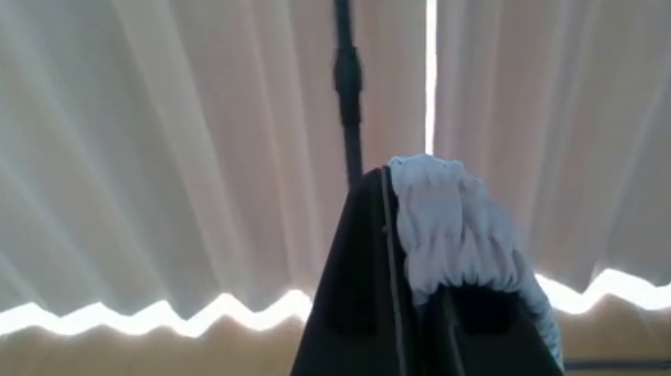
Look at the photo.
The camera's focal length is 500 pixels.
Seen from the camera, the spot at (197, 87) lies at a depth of 81.6 cm.
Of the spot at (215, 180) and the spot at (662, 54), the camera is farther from the spot at (215, 180).
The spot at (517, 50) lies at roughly 73.4 cm from the camera.
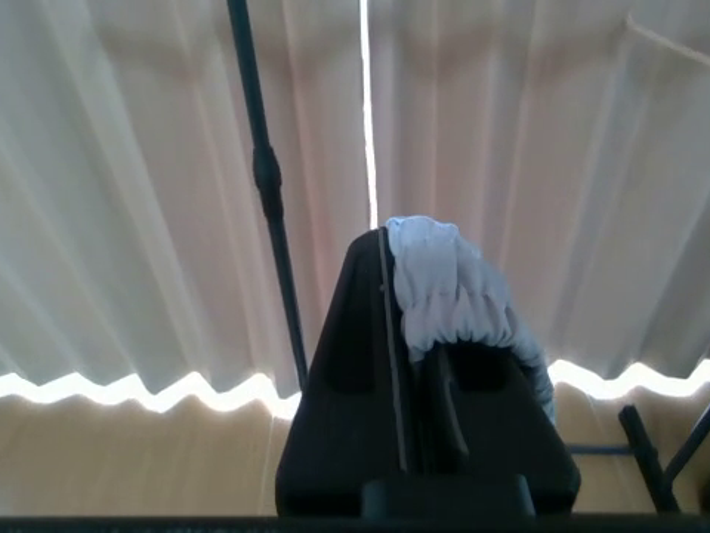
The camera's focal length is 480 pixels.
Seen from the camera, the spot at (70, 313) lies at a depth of 109.6 cm.
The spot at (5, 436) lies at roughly 126.7 cm from the camera.
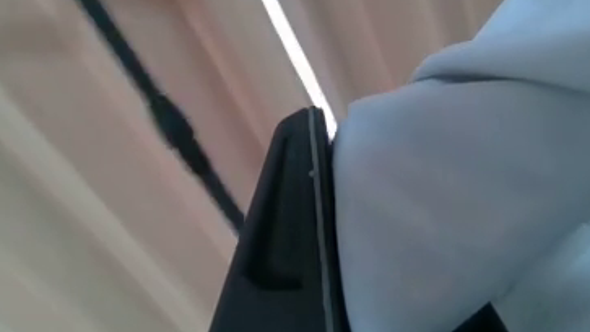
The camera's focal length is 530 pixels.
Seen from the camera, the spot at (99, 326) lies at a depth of 109.5 cm.
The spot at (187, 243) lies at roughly 96.4 cm from the camera.
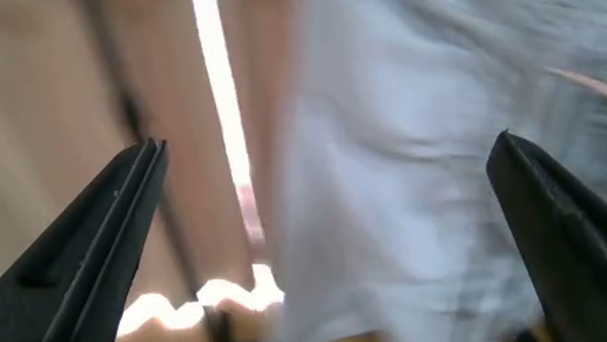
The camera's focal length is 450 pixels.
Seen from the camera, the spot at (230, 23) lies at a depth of 71.5 cm.
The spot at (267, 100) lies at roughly 82.9 cm from the camera.
